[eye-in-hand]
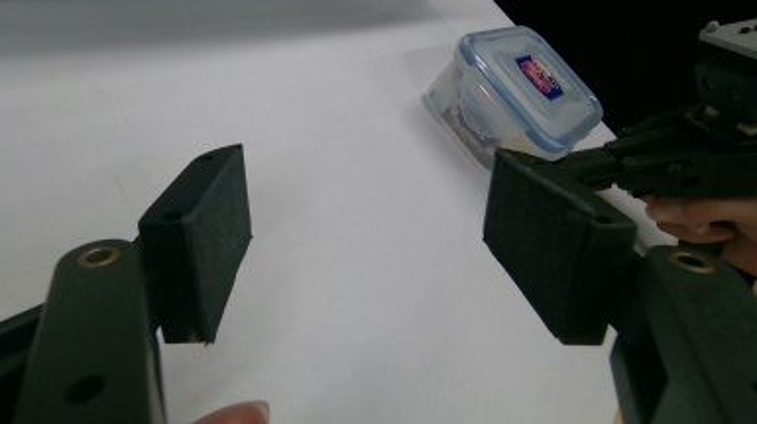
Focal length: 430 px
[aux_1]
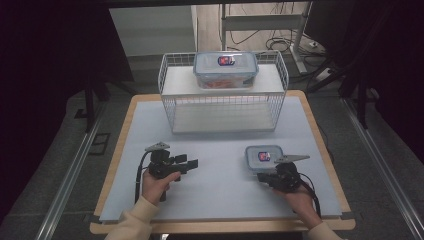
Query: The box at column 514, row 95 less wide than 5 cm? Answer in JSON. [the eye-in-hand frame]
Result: {"answer": false}
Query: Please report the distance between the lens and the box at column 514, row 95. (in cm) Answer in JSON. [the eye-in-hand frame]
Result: {"answer_cm": 25.9}
